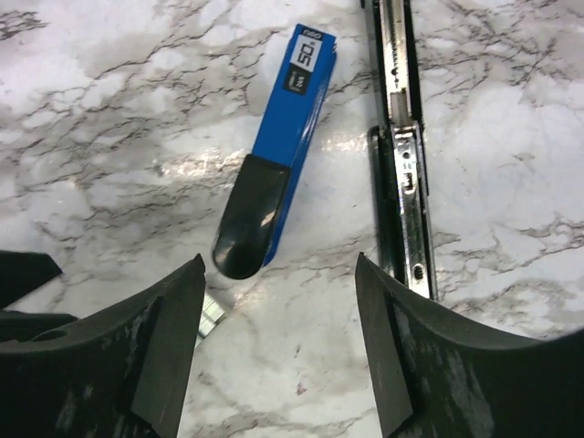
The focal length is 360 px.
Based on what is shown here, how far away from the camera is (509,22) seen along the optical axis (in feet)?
0.739

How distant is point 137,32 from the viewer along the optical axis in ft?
0.755

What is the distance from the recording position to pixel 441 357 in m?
0.064

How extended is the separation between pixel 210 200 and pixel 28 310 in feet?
0.510

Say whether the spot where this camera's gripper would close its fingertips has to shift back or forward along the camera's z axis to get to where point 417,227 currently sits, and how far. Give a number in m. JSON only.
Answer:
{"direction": "forward", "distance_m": 0.065}

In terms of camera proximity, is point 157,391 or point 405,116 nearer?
point 157,391

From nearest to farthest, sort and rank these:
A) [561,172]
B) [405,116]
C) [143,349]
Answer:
[143,349], [405,116], [561,172]

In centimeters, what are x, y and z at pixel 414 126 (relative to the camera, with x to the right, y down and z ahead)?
(7.0, -5.5, 20.8)

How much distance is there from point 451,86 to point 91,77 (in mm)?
236

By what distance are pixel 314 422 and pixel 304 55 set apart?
247 mm

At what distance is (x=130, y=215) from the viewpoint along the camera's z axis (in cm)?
24.5

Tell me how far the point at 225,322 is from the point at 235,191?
0.113 metres

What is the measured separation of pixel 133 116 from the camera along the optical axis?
0.776 feet

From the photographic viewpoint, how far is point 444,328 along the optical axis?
0.255ft

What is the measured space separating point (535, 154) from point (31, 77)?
33.8 cm

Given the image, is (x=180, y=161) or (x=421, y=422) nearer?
(x=421, y=422)

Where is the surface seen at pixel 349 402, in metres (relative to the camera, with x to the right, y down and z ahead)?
(0.040, 0.132, 0.257)

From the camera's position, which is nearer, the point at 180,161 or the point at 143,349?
the point at 143,349

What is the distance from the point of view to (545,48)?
0.227 metres

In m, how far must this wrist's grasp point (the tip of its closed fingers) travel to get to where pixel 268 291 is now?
0.105

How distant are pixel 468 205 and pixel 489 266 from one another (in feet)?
0.148

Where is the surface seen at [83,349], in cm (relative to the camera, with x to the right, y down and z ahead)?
(-3.9, 2.3, 6.5)

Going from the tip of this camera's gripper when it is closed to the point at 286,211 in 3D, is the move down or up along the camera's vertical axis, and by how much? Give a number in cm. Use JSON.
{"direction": "up", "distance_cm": 2.6}

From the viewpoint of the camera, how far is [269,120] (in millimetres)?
189

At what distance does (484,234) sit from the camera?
0.791ft

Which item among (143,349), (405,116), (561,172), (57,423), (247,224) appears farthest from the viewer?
(561,172)

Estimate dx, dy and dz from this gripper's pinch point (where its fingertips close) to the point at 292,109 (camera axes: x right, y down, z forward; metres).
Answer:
(0.005, -0.079, 0.041)
